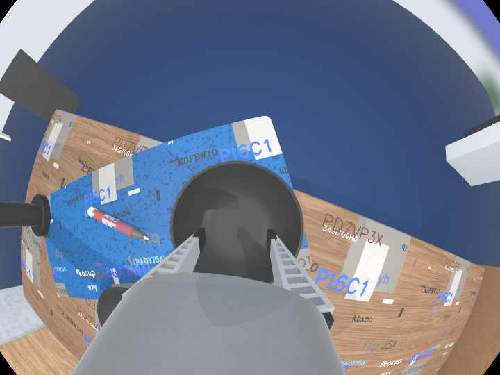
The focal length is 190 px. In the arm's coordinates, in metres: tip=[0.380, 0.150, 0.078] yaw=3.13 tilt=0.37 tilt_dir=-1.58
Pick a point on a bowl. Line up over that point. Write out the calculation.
Bowl: pixel (237, 218)
Going straight down, the gripper lands at: (239, 229)
Offset right in the picture ≈ -0.002 m
Offset up in the picture ≈ 0.013 m
Picture right, in the arm's axes = (cos(yaw), sin(yaw)) = (cos(3.13), sin(3.13)) = (-1.000, 0.012)
Picture up, in the arm's axes = (-sin(yaw), cos(yaw)) = (-0.012, -1.000)
Move = offset right × picture right + offset up × picture up = -0.002 × (-1.000, 0.012) + 0.013 × (-0.012, -1.000) = (0.002, -0.013) m
Goal = tip + move = (0.380, 0.150) + (0.002, -0.013) = (0.382, 0.137) m
Length of the move = √(0.002² + (-0.013)²) = 0.013 m
Lined up already (within 0.02 m)? 0.013 < 0.02, so yes
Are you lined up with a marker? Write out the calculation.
Marker: pixel (115, 223)
Going straight down, the gripper lands at: (239, 229)
Offset right in the picture ≈ -0.171 m
Offset up in the picture ≈ -0.003 m
Picture right, in the arm's axes = (cos(yaw), sin(yaw)) = (cos(3.13), sin(3.13)) = (-1.000, 0.012)
Picture up, in the arm's axes = (-sin(yaw), cos(yaw)) = (-0.012, -1.000)
Move = offset right × picture right + offset up × picture up = -0.171 × (-1.000, 0.012) + (-0.003) × (-0.012, -1.000) = (0.171, 0.001) m
Goal = tip + move = (0.380, 0.150) + (0.171, 0.001) = (0.551, 0.151) m
Length of the move = √(0.171² + 0.001²) = 0.171 m
Lined up (within 0.02 m)? 0.171 ≥ 0.02, so no
